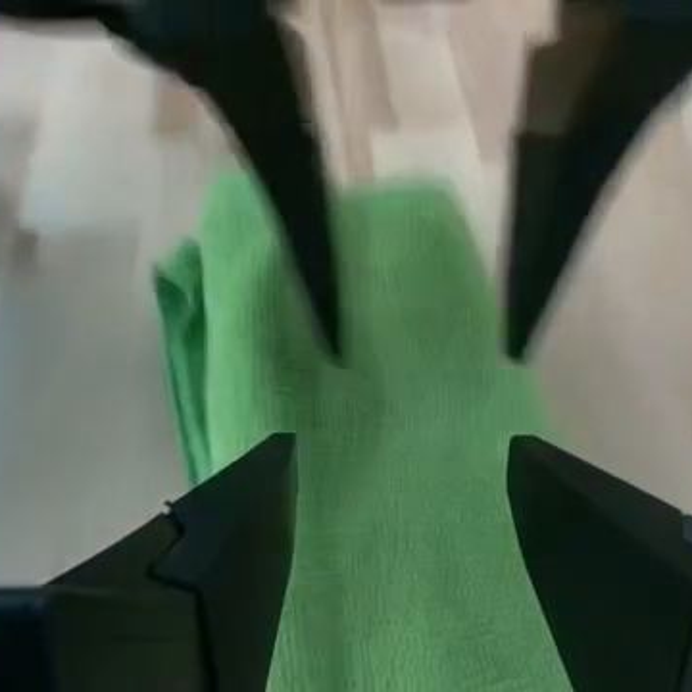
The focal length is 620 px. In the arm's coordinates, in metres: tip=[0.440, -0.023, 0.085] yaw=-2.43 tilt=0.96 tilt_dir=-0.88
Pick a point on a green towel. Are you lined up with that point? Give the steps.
Green towel: at (412, 616)
Where the gripper would land, going straight down: (383, 553)
Gap right in the picture ≈ 0.006 m
Gap up in the picture ≈ -0.014 m
Picture right, in the arm's axes = (cos(yaw), sin(yaw)) = (cos(-2.43), sin(-2.43)) = (-0.757, -0.653)
Picture up, in the arm's axes = (-sin(yaw), cos(yaw)) = (0.653, -0.757)
Move = gap right × picture right + gap up × picture up = 0.006 × (-0.757, -0.653) + (-0.014) × (0.653, -0.757) = (-0.014, 0.007) m
New position = tip + move = (0.440, -0.023) + (-0.014, 0.007) = (0.426, -0.016) m
Distance to move = √((-0.014)² + 0.007²) = 0.016 m
Lined up (within 0.02 m)? 0.016 < 0.02, so yes
